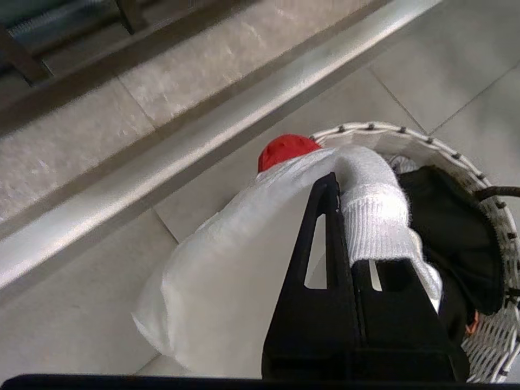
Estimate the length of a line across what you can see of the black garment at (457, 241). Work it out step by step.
Real span ≈ 19.8 cm
Opposite edges: (430, 166), (483, 313)
Apparent span = sqrt((483 - 430)^2 + (313 - 166)^2) = 156 px
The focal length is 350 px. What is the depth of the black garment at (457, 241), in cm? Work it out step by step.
Distance = focal length * real span / apparent span = 350 * 19.8 / 156 = 44.4 cm
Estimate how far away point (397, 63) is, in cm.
88.7
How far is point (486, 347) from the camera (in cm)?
43.6
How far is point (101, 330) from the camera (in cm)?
64.1
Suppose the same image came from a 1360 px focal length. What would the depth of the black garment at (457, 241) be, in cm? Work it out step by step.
Distance = focal length * real span / apparent span = 1360 * 19.8 / 156 = 172.6 cm
